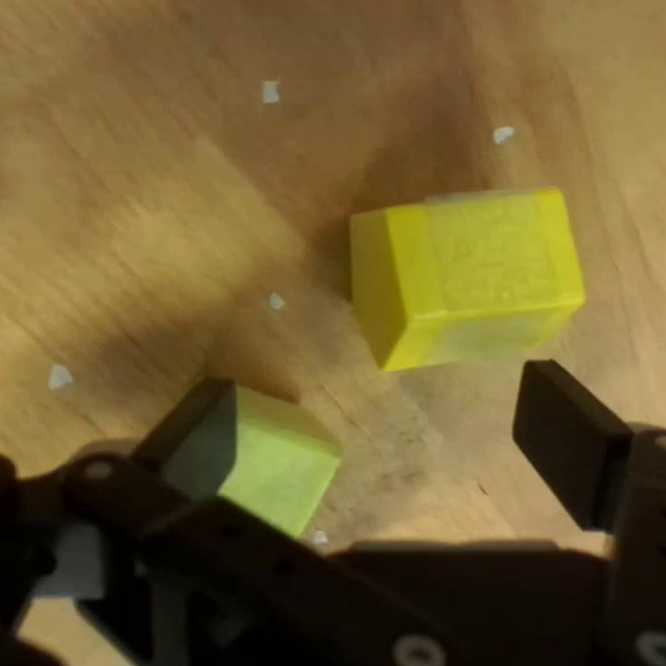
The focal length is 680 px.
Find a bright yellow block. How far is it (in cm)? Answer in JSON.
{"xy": [467, 288], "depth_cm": 13.8}
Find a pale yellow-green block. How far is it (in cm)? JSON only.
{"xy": [286, 450], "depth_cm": 15.5}
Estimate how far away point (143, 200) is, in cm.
15.7
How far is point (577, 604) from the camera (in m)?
0.085
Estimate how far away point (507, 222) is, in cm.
14.2
